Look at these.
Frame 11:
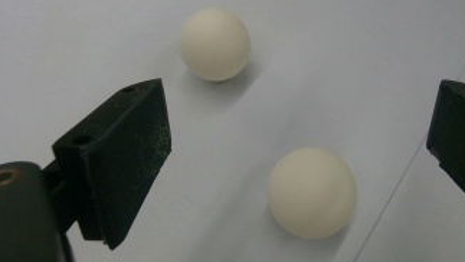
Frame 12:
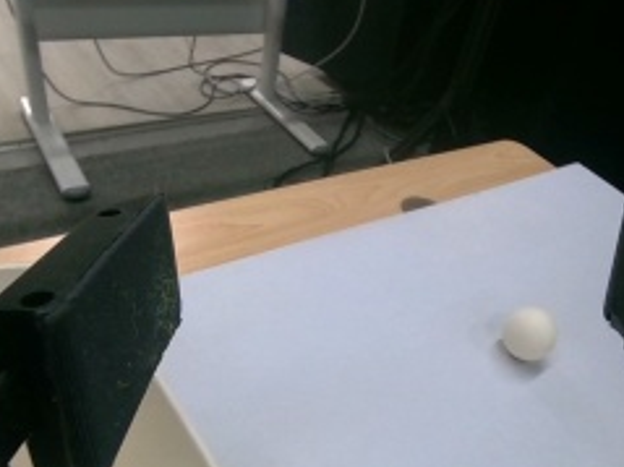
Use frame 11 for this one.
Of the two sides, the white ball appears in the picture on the right.
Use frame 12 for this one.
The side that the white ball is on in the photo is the right.
